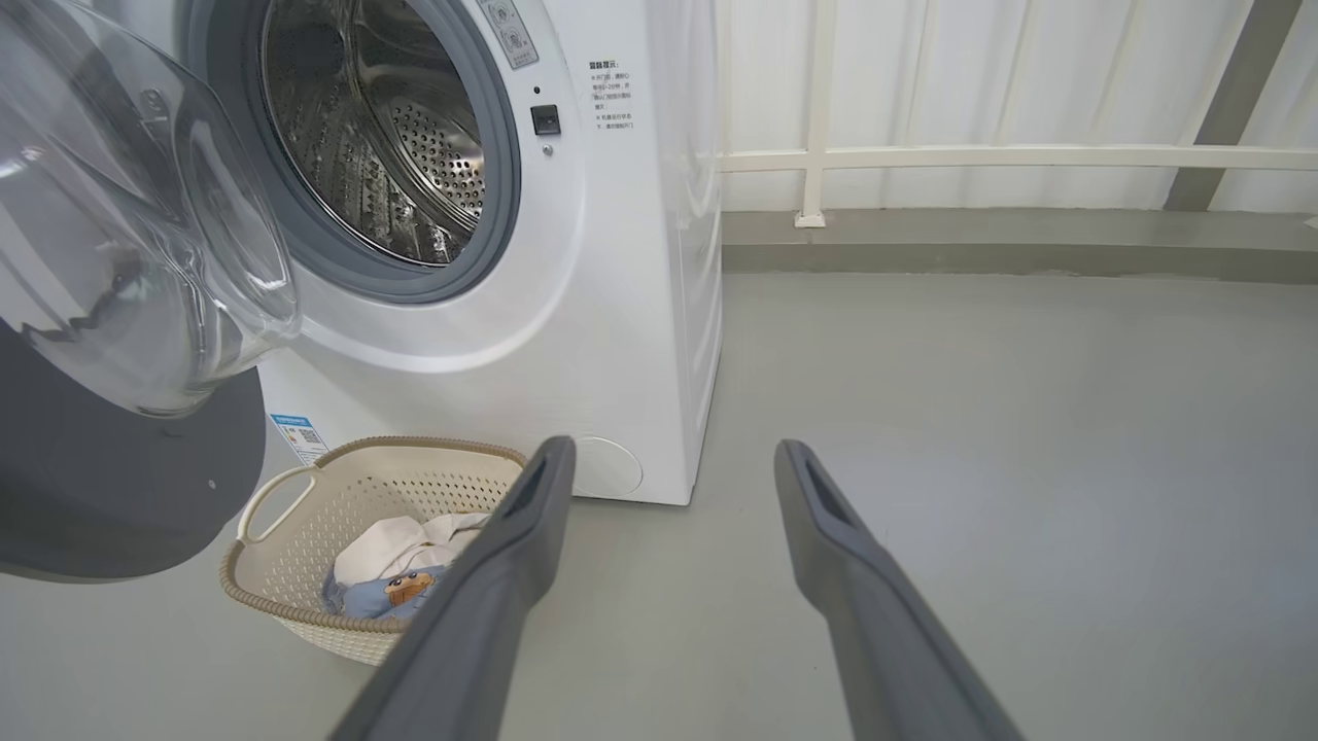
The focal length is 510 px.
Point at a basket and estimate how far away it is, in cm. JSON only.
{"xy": [386, 477], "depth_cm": 62.1}
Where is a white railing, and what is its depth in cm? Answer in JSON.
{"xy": [821, 157], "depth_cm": 107.9}
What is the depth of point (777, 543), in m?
0.566
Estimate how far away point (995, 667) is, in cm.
43.5
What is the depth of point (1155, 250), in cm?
96.7
